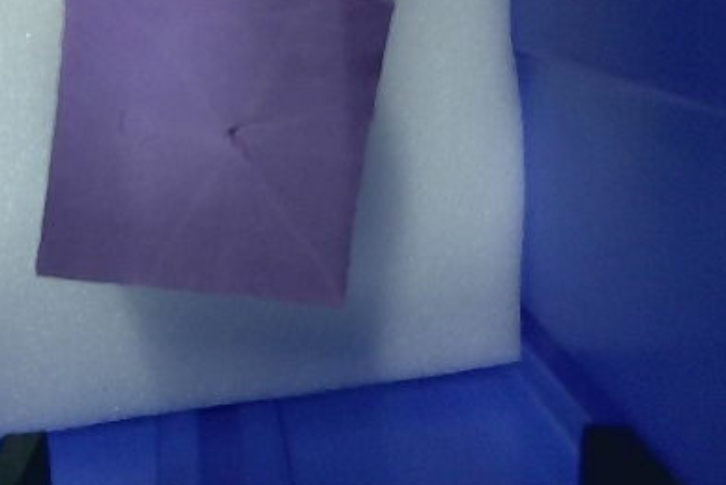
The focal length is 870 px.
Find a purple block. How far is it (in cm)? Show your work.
Pixel: (217, 94)
Edges: (58, 106), (365, 139)
Size in the image = sqrt((365 - 58)^2 + (139 - 106)^2) = 309 px
True size ≈ 5.6 cm
Depth = focal length * true size / size in the image = 870 * 5.6 / 309 = 15.8 cm
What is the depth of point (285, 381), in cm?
23.5
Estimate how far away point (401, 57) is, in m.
0.218
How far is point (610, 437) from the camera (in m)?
0.132
